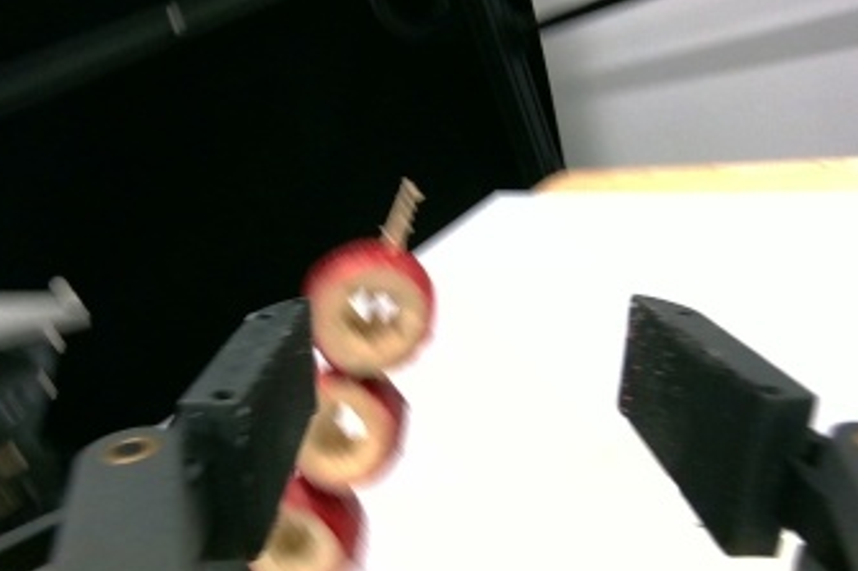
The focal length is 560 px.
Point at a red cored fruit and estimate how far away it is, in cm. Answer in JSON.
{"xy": [349, 451], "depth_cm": 13.0}
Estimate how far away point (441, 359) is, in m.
0.389
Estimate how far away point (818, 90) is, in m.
1.283
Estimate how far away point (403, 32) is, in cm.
142.3
